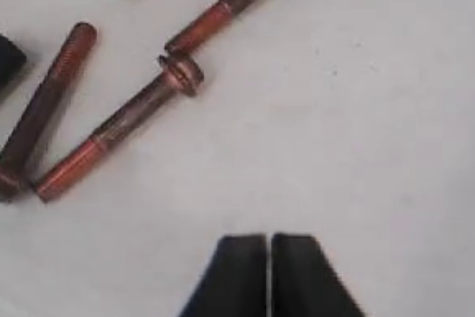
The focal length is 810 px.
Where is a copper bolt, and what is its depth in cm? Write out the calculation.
Location: (179, 78)
Endpoints: (56, 198), (193, 60)
Span in the image = sqrt((193 - 56)^2 + (198 - 60)^2) = 194 px
Physical span: about 7.2 cm
Distance from the camera = focal length * physical span / span in the image = 810 * 7.2 / 194 = 30.1 cm
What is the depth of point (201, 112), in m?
0.320
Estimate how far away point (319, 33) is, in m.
0.336
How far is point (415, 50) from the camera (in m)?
0.334
